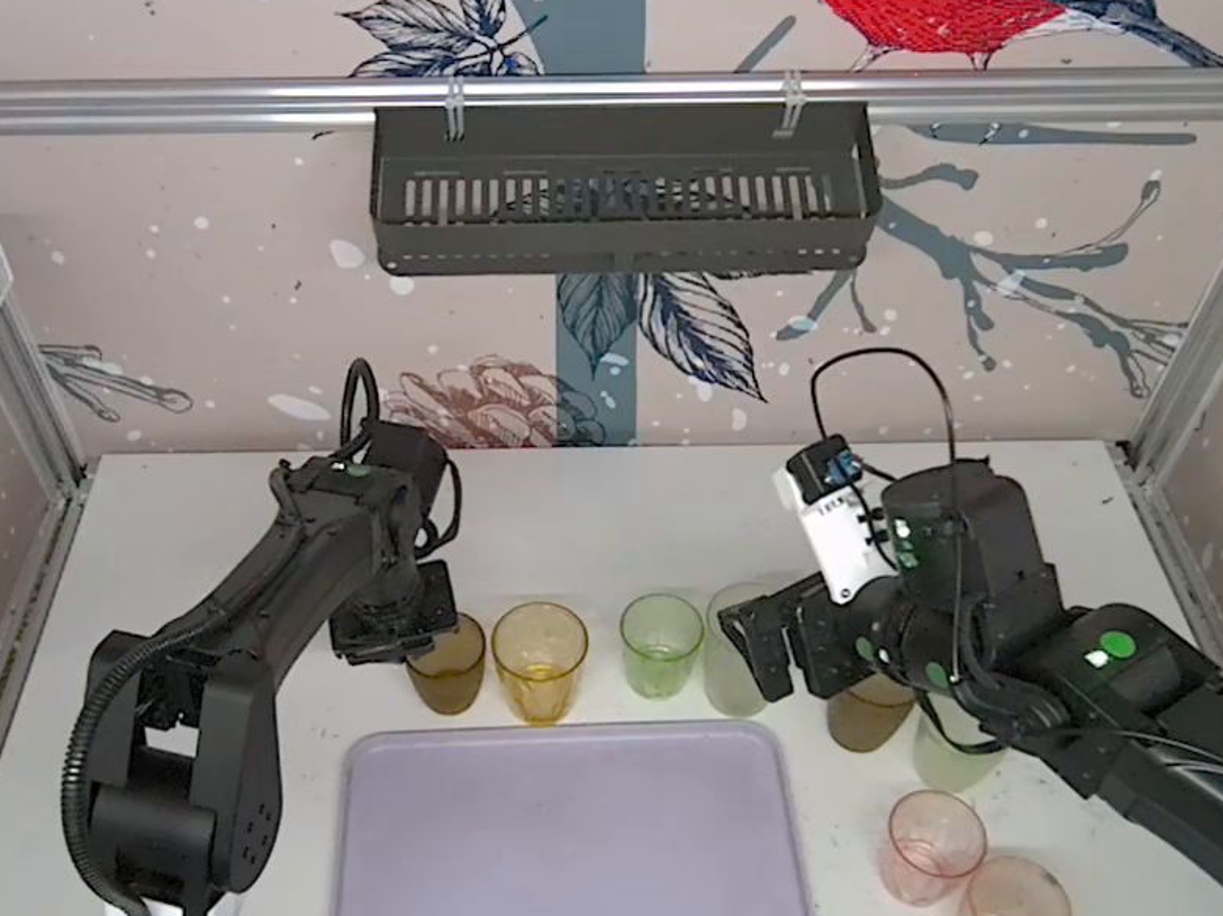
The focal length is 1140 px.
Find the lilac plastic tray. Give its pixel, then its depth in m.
(590, 883), 0.911 m
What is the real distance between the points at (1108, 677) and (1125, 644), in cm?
2.2
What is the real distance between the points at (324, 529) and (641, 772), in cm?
41.4
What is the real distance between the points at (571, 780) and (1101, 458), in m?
0.701
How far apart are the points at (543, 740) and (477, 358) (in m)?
0.412
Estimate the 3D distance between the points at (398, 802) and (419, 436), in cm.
33.2
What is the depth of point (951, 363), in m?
1.193
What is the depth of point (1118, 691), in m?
0.513
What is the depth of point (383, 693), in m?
1.051
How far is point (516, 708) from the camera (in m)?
0.996
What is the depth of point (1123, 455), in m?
1.260
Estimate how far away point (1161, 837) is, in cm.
50.8
